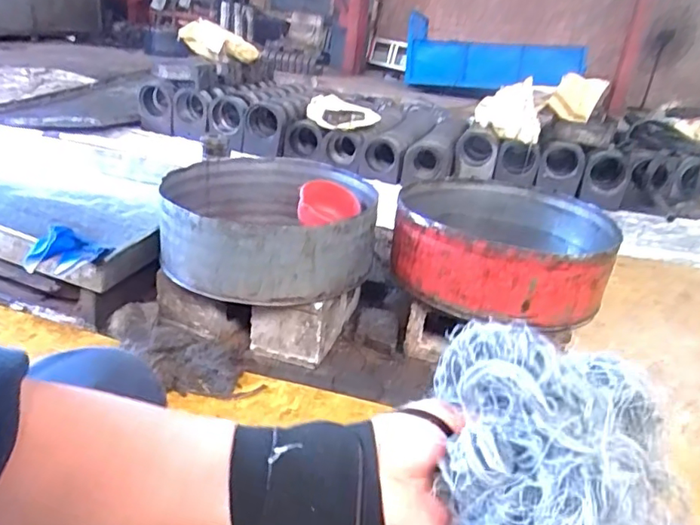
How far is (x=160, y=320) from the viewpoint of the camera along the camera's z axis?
1.416 meters

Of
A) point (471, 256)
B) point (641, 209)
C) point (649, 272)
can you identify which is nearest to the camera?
point (471, 256)

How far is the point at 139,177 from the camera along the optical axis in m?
1.974

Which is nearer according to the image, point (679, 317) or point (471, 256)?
point (471, 256)

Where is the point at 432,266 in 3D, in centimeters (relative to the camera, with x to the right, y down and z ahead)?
(18.8, 0.9, 125.4)

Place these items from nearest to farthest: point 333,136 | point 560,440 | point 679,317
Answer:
1. point 560,440
2. point 679,317
3. point 333,136

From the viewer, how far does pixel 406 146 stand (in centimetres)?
273.0

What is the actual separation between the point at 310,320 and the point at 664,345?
1.013 metres

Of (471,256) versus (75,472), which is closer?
(75,472)

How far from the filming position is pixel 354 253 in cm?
127.7

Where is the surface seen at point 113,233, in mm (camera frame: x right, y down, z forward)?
(-719, -88, 1674)

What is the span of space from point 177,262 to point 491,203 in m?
0.893

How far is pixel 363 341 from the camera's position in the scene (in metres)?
1.445

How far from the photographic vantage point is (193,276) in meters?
1.272

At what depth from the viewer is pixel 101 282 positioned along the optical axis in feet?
4.260

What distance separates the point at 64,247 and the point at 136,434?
1.140 meters

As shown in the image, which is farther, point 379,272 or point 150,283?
point 379,272

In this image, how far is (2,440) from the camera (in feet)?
0.907

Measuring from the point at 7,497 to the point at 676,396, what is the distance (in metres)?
1.492

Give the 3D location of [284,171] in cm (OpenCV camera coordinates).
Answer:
(-19.6, -27.3, 165.2)

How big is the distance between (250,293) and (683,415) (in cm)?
105.5

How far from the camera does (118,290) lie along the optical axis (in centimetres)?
141.6

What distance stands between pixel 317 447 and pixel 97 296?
50.00 inches
